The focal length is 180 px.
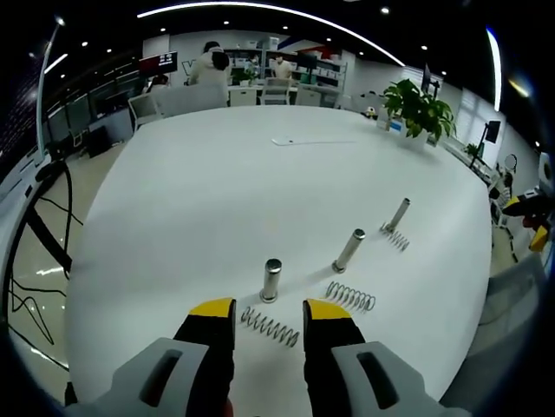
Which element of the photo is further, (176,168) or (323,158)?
(323,158)

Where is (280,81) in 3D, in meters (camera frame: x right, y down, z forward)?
(0.124, -2.141, 2.316)

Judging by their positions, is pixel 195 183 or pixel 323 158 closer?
pixel 195 183

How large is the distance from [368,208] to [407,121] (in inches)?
24.80

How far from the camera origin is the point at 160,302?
0.474 ft

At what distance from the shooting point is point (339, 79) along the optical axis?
15.538 ft

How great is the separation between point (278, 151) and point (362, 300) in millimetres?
349

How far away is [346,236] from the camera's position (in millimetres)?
227

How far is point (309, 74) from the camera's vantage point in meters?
3.020

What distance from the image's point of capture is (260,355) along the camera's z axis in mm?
122

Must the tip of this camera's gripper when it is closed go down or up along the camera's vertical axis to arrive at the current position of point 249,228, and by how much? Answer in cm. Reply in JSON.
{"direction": "up", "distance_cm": 4.5}

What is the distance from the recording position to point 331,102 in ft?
5.141

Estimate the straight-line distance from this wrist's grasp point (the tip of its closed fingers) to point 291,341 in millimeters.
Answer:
54

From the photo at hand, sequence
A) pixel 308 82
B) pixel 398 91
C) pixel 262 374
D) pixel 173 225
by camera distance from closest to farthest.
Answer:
pixel 262 374 → pixel 173 225 → pixel 398 91 → pixel 308 82

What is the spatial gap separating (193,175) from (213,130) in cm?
28.3

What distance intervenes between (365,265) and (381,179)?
0.255 metres

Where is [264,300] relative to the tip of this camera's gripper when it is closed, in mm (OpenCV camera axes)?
(-11, 19, 43)

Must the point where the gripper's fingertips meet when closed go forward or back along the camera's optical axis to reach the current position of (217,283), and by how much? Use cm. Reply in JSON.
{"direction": "forward", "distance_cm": 5.4}

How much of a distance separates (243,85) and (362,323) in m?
3.664

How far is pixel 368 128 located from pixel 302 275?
911 mm

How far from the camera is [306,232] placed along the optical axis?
9.01 inches

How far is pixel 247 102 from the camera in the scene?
2.385 meters

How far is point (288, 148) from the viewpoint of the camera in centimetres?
42.0

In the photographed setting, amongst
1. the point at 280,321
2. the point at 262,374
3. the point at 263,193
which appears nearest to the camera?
the point at 262,374

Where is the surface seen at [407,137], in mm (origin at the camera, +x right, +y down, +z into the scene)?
(624, -368, 622)

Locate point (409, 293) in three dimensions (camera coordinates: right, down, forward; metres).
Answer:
(0.168, 0.093, 0.163)

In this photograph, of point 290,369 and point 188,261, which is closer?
point 290,369
